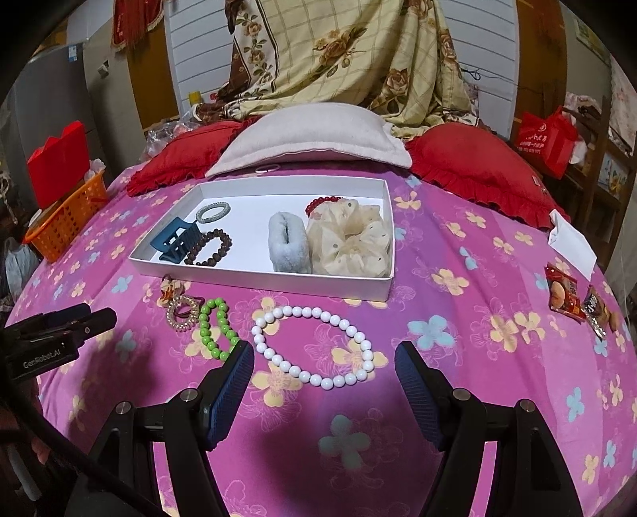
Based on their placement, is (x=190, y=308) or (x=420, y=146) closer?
(x=190, y=308)

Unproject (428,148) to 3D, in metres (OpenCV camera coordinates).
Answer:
(0.222, -0.277, 0.418)

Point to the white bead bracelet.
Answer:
(314, 348)

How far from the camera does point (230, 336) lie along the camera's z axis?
0.677ft

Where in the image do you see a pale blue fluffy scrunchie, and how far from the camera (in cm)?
[288,244], 21.7 cm

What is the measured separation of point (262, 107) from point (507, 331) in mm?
957

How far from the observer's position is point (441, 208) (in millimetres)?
338

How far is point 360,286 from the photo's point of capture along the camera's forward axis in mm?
216

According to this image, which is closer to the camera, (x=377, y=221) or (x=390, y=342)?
(x=390, y=342)

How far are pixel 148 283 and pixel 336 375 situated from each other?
0.265 meters

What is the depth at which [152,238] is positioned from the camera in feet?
0.989

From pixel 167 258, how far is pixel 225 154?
296 millimetres

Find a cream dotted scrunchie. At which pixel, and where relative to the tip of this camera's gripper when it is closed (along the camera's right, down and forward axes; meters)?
(350, 242), offset (0.028, -0.076, 0.110)

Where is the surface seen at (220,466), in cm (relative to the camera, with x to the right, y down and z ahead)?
(-7.5, 13.8, 13.4)

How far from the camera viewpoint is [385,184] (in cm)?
32.5

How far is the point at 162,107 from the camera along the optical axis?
90.6 centimetres

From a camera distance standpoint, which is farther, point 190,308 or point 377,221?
point 377,221

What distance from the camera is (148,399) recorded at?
167mm

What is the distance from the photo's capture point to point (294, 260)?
21.6cm

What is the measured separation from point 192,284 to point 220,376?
0.701ft

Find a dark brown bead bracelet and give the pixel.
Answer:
(211, 248)

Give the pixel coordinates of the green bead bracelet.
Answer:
(217,330)

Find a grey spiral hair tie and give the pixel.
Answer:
(213,212)
